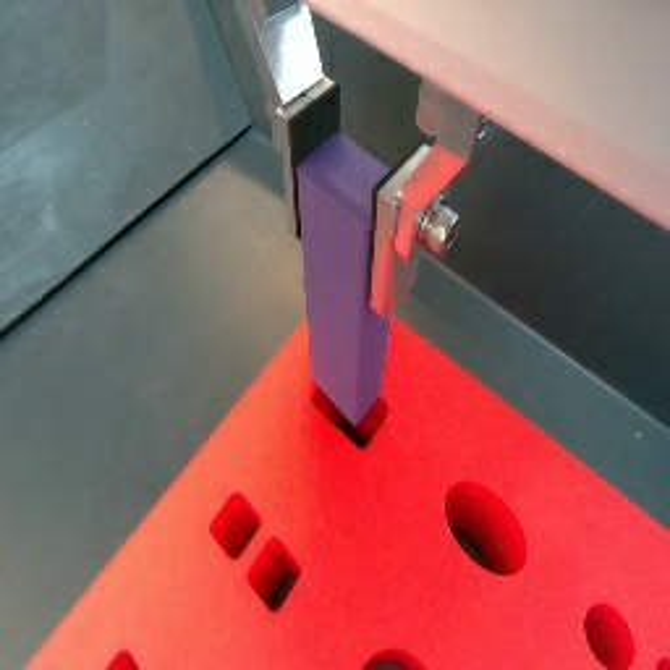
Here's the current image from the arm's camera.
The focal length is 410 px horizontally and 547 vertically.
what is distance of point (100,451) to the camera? 26.0 centimetres.
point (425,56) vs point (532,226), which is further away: Point (532,226).
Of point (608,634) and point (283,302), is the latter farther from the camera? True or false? True.
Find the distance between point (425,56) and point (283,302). 23.7 centimetres.
